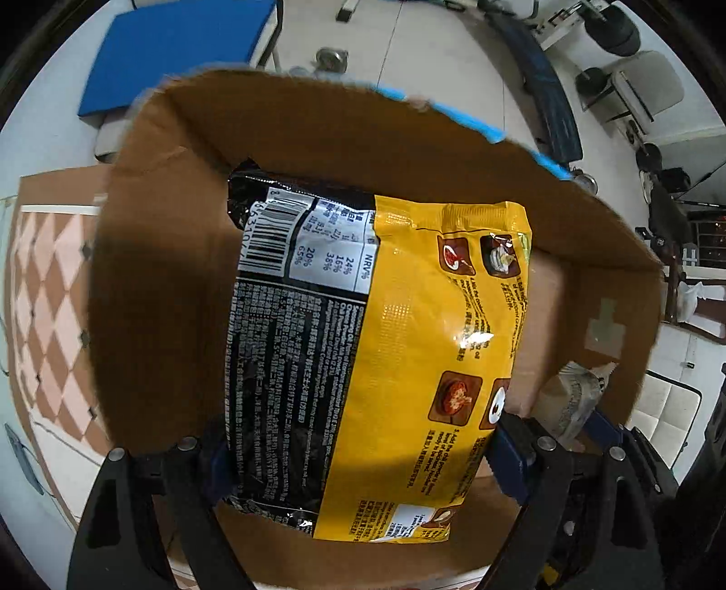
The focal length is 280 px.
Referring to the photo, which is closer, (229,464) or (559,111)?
(229,464)

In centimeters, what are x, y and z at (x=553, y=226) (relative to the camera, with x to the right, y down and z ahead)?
(11.3, -4.9, 13.4)

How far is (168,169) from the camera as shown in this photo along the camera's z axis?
0.101 meters

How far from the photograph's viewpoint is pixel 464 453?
7.4 centimetres

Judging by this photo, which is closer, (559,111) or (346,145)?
(346,145)

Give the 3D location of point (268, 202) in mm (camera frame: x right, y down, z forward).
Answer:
(-25, -28, 67)

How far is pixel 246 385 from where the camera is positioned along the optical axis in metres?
0.066

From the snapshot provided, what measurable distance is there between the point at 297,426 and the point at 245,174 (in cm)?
7.2

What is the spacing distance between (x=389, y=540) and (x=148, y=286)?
0.158 metres

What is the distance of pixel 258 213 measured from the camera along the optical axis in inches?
2.56

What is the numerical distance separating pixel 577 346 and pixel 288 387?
0.236 m

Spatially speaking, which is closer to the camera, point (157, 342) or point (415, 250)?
point (415, 250)

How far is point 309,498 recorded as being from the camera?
2.83 inches

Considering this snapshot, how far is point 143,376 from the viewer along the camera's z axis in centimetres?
11.4

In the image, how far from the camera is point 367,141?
10.1 cm

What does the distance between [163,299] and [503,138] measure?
176 millimetres

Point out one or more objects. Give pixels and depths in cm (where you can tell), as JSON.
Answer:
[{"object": "grey crinkled foil snack pouch", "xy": [574, 400]}, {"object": "open brown cardboard box", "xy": [150, 282], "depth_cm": 11.3}, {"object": "yellow-and-black glossy plastic noodle packet", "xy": [377, 345], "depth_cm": 6.9}, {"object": "white tabletop", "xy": [59, 150]}, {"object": "checked pink-and-brown cloth", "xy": [46, 291]}]

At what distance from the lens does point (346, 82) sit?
0.207 ft
